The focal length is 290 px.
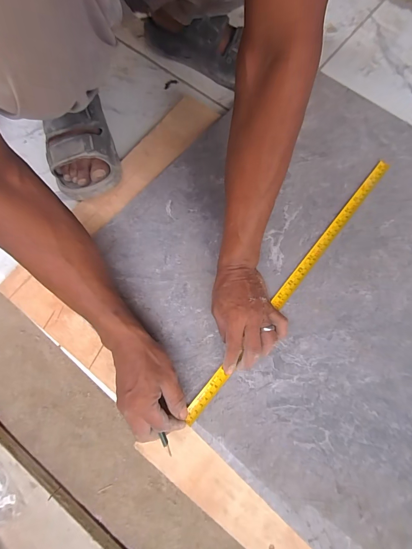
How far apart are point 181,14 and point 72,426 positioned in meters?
0.685

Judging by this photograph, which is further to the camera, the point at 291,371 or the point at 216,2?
the point at 216,2

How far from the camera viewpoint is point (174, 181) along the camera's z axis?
471 millimetres

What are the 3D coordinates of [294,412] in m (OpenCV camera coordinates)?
(0.114, 0.178, 0.372)

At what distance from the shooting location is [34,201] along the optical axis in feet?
1.022

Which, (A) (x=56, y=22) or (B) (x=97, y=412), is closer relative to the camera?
(A) (x=56, y=22)

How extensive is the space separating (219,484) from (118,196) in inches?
17.23

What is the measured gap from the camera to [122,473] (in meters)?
0.414

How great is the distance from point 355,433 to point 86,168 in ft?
1.787

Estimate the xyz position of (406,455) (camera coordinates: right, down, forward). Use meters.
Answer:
(0.247, 0.222, 0.356)

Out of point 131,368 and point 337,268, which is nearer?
point 131,368

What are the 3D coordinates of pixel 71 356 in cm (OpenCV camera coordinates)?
(-19.4, 11.8, 41.8)

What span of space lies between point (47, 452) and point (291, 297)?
44.4 centimetres

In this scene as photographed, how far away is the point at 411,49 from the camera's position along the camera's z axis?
0.594m

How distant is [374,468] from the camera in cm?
35.3

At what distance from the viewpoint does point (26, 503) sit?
0.432 m

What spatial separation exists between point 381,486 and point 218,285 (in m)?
0.310

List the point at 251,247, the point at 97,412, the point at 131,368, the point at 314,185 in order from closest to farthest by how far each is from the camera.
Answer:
the point at 131,368 < the point at 251,247 < the point at 97,412 < the point at 314,185

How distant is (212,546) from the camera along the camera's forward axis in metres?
0.383

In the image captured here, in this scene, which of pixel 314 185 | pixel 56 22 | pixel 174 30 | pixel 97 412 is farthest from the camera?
pixel 174 30

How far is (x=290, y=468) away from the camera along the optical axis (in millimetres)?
355

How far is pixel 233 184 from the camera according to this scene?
1.078 feet

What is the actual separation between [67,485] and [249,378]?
330 millimetres
